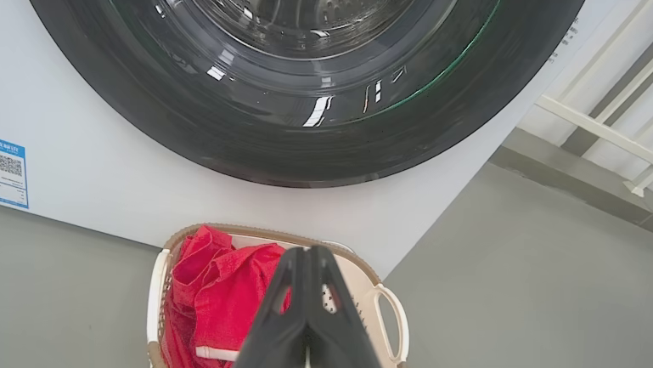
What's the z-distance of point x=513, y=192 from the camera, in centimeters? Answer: 148.9 cm
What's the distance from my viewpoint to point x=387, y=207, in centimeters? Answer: 59.2 cm
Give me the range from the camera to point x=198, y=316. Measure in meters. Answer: 0.483 m
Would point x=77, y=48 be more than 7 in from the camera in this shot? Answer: yes
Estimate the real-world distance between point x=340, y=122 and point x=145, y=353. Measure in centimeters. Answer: 39.5 cm
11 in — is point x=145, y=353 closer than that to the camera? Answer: no
